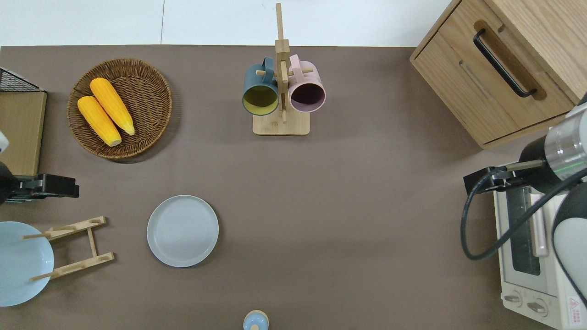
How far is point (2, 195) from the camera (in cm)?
41.0
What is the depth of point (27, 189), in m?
0.441
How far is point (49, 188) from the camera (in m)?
0.446
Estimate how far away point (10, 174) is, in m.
0.423
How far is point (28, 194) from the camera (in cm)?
45.3
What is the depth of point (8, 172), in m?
0.421
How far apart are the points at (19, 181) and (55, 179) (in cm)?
3.9
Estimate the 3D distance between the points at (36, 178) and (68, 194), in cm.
4.7
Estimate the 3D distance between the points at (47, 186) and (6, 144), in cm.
9.2
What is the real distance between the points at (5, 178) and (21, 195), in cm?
4.9
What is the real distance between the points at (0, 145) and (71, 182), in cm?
13.3
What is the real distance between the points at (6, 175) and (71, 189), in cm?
8.3
